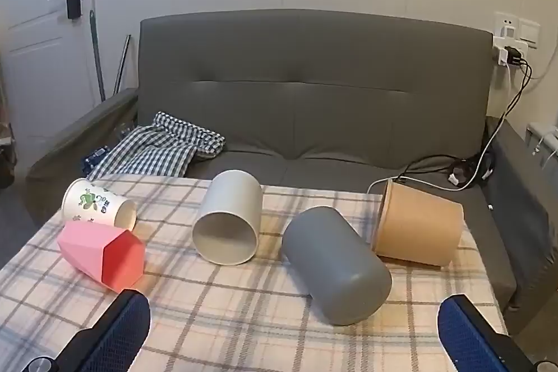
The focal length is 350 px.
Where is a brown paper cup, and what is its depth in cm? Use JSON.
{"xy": [420, 229], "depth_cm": 33.2}
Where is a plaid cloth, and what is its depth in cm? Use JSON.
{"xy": [274, 367], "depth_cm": 26.1}
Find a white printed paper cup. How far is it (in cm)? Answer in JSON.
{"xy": [97, 203], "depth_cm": 36.6}
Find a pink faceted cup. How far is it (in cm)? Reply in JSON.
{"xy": [103, 255], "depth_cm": 29.3}
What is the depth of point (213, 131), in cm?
109.5
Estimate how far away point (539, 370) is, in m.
0.060
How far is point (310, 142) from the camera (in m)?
1.051
